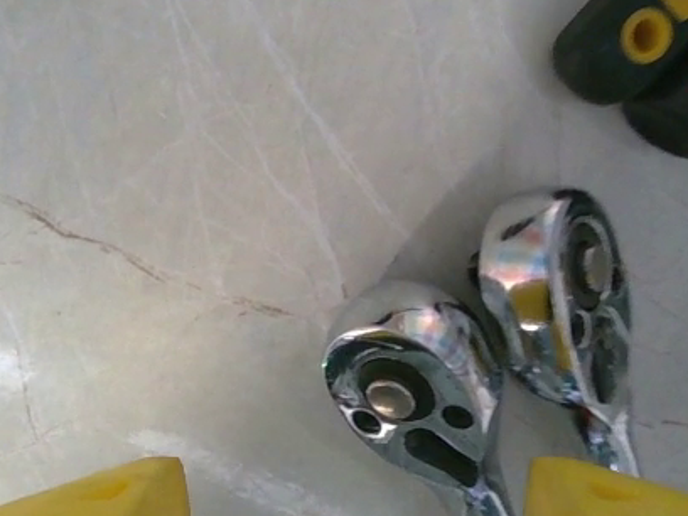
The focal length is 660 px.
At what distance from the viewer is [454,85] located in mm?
114

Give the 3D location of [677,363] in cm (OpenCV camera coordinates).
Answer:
(6.7, 2.1, 13.3)

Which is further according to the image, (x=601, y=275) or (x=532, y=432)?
(x=532, y=432)

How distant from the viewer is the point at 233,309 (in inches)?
4.64

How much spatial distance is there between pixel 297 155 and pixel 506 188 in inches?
1.51

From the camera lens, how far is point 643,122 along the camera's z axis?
114 mm

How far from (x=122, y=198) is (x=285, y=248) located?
0.029m

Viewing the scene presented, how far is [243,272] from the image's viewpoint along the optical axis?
11.7cm

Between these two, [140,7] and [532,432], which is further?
[532,432]

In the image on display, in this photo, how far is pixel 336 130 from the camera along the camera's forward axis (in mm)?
113

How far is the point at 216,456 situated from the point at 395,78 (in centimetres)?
7.6

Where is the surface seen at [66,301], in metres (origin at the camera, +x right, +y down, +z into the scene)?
(-0.048, 0.007, 0.114)

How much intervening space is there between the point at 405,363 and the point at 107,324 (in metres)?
0.052

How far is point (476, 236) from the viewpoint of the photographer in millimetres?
121

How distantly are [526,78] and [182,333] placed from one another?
0.248 ft

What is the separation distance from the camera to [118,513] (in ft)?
0.240

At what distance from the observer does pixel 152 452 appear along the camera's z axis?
122 mm

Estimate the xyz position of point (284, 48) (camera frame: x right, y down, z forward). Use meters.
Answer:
(-0.010, -0.035, 0.109)

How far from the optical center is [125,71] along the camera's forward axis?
0.350 feet

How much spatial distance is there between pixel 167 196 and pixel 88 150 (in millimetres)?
15
